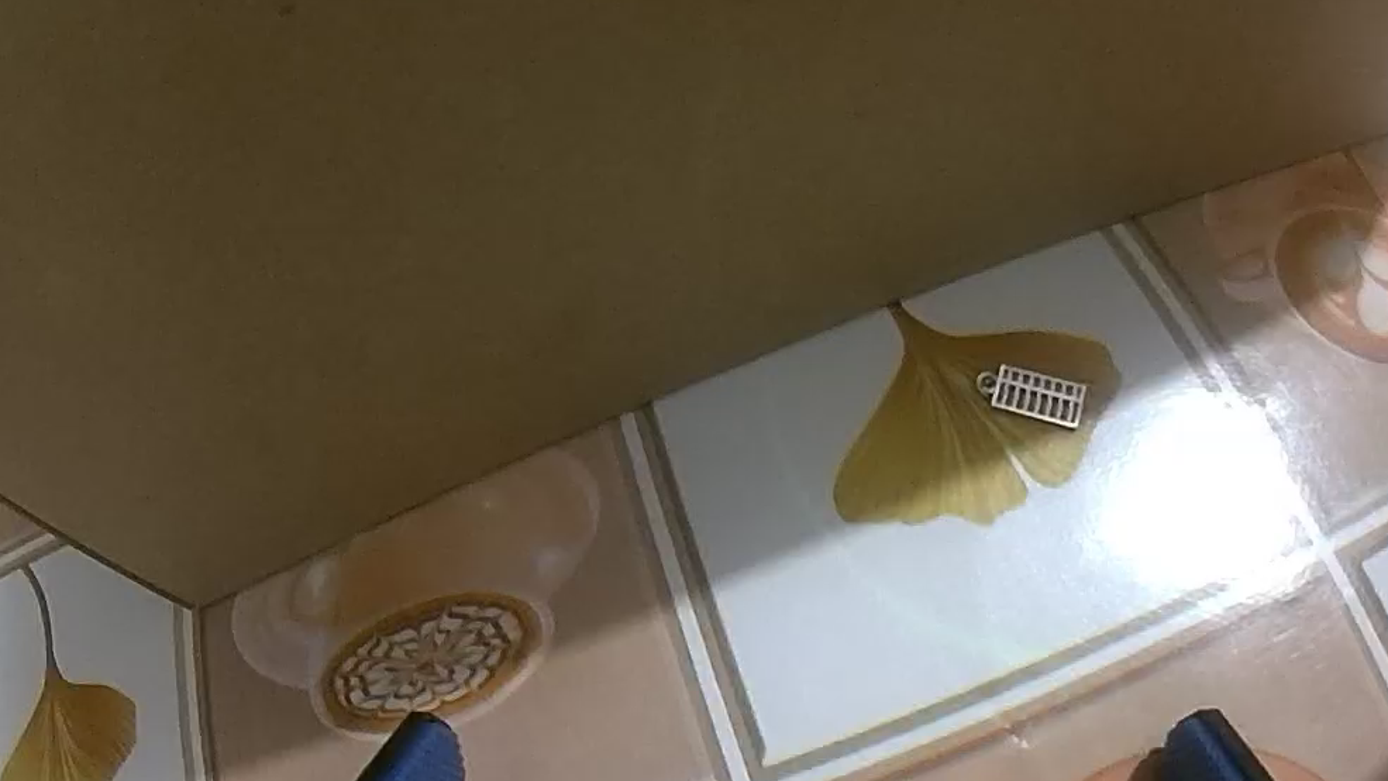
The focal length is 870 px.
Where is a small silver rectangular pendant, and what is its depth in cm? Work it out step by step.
Pixel: (1037, 395)
Opposite edges: (976, 379), (1084, 410)
Size in the image = sqrt((1084 - 976)^2 + (410 - 379)^2) = 112 px
Physical size ≈ 1.8 cm
Distance = focal length * physical size / size in the image = 870 * 1.8 / 112 = 14.0 cm
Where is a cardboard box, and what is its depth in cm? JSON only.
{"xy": [661, 106], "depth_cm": 9.0}
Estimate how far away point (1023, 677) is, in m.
0.119
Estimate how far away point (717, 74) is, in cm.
8.9
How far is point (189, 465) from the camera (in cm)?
10.4
